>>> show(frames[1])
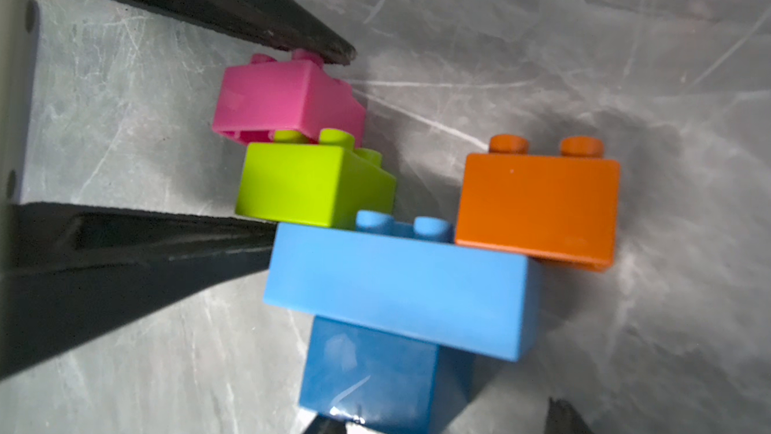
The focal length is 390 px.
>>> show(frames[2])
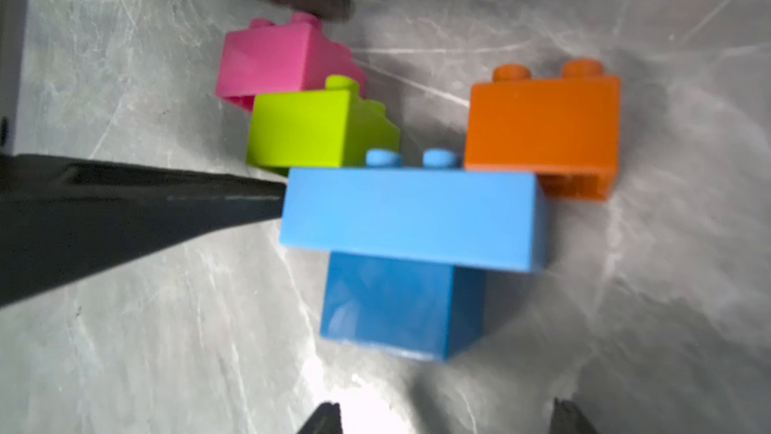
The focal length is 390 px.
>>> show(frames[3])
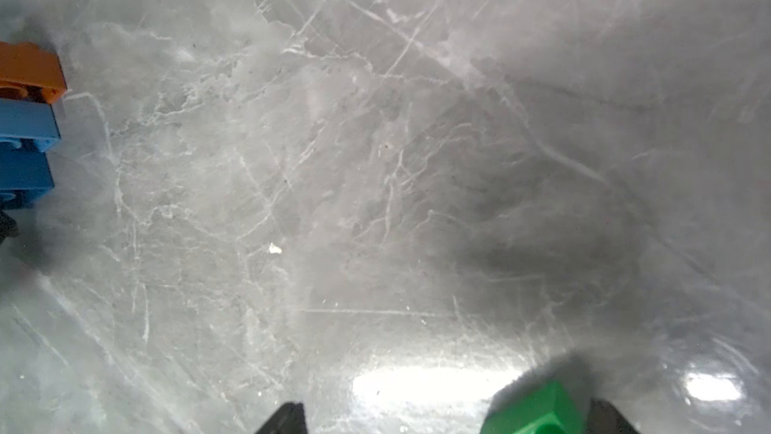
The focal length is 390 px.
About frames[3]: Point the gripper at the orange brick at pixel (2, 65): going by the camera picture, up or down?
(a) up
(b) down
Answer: (a) up
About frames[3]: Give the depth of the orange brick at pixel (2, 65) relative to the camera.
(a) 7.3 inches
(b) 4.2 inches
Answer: (a) 7.3 inches
